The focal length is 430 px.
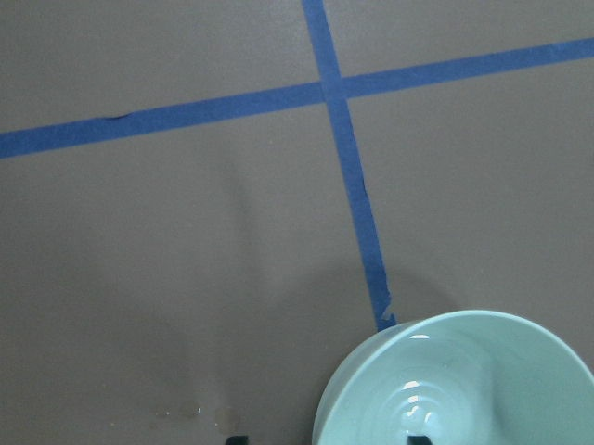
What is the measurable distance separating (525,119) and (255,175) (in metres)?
0.138

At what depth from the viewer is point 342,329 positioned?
0.193 m

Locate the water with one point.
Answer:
(414, 405)

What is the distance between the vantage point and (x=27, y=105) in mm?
173

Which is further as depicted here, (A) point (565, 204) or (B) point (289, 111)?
(A) point (565, 204)

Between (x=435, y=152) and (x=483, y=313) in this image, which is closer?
(x=483, y=313)

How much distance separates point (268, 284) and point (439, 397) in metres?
0.094

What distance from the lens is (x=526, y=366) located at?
17.8cm

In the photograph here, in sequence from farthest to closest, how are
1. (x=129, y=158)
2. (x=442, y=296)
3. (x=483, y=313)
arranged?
(x=442, y=296), (x=129, y=158), (x=483, y=313)

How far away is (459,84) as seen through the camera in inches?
8.24

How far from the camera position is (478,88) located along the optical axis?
21.1cm

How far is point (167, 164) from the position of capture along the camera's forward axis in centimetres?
18.3

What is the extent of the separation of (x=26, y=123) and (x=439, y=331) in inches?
7.62

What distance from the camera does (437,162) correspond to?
0.673ft

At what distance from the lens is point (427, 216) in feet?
0.666

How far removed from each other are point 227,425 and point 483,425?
0.116m

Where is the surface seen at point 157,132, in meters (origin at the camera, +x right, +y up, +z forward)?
(-0.059, 0.039, 0.183)

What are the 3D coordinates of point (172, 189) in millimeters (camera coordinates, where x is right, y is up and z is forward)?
(-53, 15, 182)
